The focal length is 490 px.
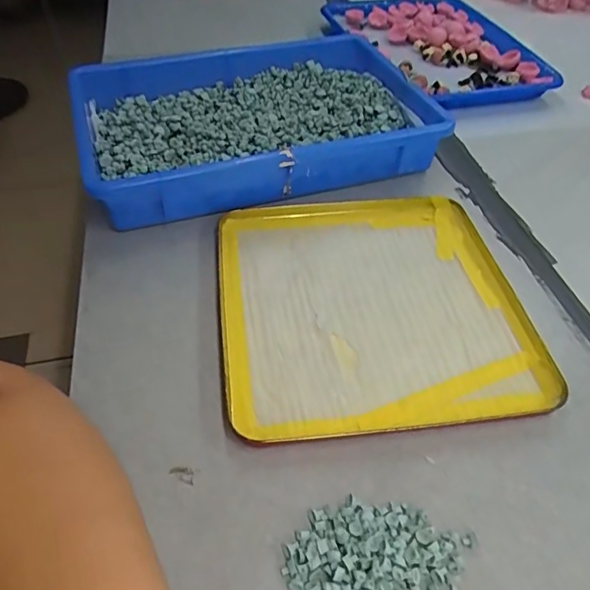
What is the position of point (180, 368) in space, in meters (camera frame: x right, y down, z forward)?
(-0.086, 0.055, 0.369)

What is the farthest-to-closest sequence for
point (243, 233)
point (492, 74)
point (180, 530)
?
point (492, 74) > point (243, 233) > point (180, 530)

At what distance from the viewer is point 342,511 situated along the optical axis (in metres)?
0.30

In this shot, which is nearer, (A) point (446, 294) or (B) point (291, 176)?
(A) point (446, 294)

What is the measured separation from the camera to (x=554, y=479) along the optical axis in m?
0.32

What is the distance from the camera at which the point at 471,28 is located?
0.77 m

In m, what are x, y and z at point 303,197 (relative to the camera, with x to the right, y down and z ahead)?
(0.009, -0.102, 0.516)

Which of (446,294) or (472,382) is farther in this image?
(446,294)

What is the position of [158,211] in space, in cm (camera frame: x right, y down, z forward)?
(-12.8, -7.8, 46.2)

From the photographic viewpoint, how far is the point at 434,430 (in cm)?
33.7

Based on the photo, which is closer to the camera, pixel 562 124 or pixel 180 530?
pixel 180 530

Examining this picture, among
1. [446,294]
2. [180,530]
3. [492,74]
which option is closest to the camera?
[180,530]

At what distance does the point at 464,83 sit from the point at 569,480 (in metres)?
0.53

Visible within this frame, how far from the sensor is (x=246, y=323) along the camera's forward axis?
39.0 cm

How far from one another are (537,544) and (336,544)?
4.77 inches

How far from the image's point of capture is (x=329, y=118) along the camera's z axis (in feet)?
1.80

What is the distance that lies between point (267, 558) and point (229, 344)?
0.15 meters

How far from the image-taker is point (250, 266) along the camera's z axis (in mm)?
437

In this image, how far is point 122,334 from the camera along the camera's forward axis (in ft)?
1.28

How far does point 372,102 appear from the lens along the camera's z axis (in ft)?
1.87

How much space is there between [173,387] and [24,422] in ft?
0.38

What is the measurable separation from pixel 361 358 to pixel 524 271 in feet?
0.61

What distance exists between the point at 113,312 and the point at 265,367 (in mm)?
139
